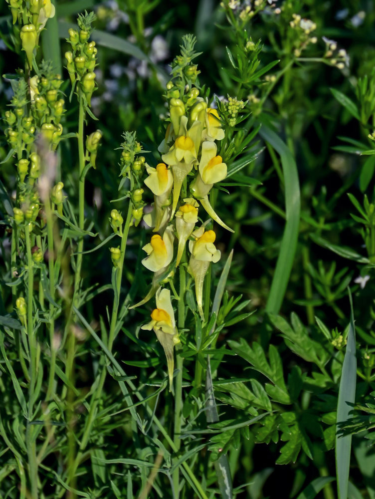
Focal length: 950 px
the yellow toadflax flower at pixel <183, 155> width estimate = 0.01 metres
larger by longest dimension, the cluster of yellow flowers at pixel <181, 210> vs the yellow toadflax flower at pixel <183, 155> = The cluster of yellow flowers
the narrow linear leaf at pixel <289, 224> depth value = 0.37 metres
